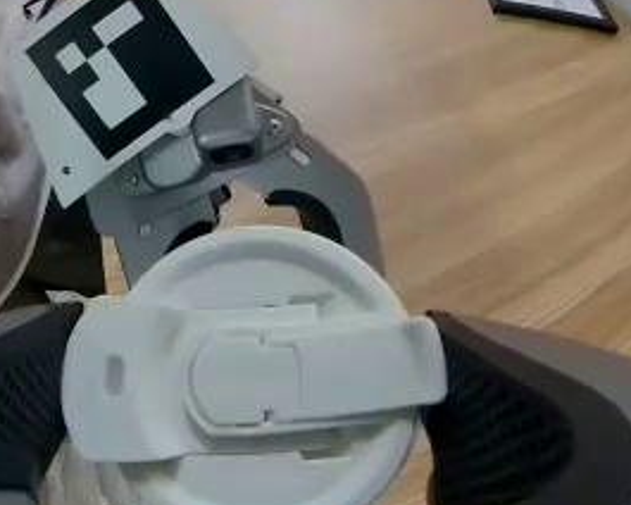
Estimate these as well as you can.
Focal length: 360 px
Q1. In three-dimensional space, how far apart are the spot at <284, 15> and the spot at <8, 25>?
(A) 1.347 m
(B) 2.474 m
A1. B

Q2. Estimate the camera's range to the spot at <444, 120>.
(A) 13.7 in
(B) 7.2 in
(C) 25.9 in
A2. A

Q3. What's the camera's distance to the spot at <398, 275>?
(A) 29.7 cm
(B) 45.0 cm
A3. A

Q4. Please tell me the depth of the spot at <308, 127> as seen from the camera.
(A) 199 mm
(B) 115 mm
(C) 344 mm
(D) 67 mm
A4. C

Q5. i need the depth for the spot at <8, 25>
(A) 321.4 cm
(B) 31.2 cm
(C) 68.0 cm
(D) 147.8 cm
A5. D

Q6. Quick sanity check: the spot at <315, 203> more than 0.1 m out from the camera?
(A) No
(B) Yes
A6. B

